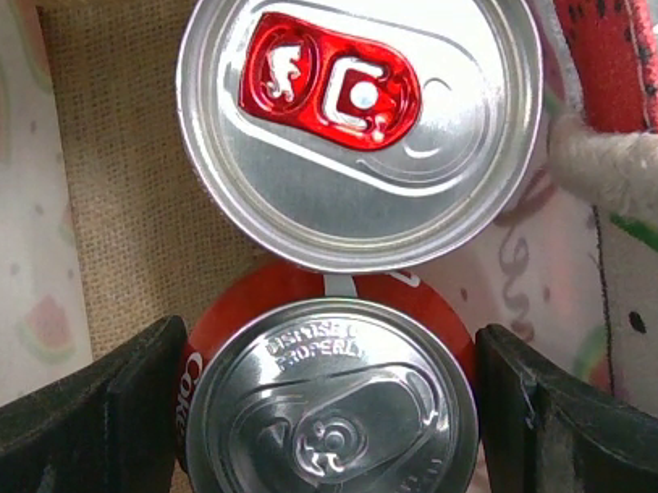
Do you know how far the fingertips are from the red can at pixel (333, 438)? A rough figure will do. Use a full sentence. The Euclidean distance from the gripper fingertips to the red can at pixel (333, 438) is 4 cm.
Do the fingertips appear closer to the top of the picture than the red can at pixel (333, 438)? Yes.
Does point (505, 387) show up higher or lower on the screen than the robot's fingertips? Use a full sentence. In the image, point (505, 387) appears lower than the robot's fingertips.
